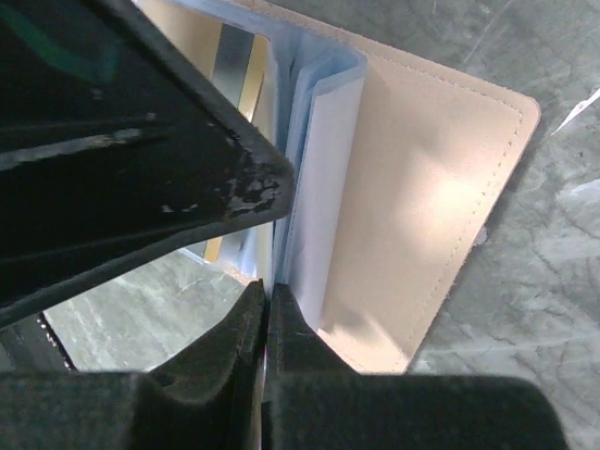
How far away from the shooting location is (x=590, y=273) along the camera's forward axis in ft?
0.41

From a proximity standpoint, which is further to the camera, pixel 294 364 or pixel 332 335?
pixel 332 335

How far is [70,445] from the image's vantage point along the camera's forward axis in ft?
0.10

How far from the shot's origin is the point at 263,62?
15.2cm

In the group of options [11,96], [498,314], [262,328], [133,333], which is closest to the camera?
[11,96]

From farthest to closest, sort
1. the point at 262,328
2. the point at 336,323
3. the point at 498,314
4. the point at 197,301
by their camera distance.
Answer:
the point at 197,301 → the point at 336,323 → the point at 498,314 → the point at 262,328

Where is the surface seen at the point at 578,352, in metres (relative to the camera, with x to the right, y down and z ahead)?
(0.077, 0.035, 0.131)

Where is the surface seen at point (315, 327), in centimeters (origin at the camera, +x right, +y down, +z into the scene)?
(0.6, 3.8, 17.4)

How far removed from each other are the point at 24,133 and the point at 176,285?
0.16 meters

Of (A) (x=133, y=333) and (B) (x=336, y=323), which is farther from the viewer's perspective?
(A) (x=133, y=333)

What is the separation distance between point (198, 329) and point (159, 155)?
15.1 centimetres

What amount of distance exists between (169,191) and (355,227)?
0.281 feet

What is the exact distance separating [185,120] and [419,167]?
83mm

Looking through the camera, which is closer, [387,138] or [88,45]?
[88,45]

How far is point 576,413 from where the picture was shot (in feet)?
0.44

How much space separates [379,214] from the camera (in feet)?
0.51

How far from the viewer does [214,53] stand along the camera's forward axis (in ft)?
0.53

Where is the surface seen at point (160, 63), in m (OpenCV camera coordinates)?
(-0.023, -0.026, 0.077)

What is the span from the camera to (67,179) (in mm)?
75

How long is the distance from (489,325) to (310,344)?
0.08 meters

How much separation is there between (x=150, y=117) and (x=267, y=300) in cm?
6.2

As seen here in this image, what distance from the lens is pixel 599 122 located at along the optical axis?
0.387 feet

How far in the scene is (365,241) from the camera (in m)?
0.16
